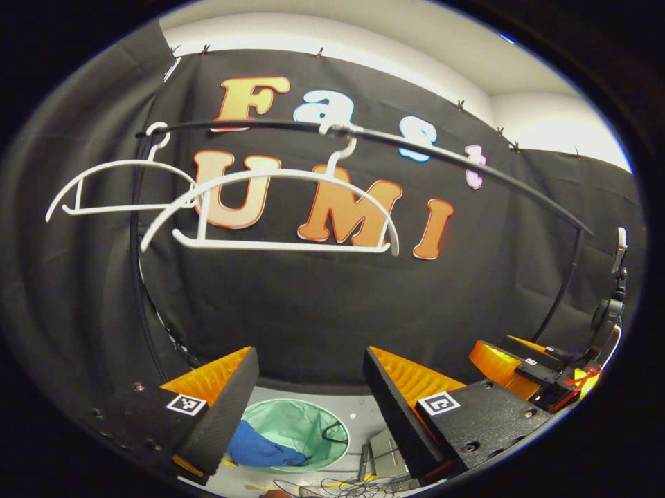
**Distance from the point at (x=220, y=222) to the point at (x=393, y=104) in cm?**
68.4 cm

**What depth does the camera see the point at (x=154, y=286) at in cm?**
60.3 cm

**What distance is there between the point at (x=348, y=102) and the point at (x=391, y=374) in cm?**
73.3 cm

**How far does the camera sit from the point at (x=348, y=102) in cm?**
53.7 cm

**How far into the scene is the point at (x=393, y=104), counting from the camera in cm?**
54.8 cm

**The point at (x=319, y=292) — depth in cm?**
69.6 cm

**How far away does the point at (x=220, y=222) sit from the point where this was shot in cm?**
57.3 cm

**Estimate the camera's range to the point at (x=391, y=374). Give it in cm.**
9.9 cm

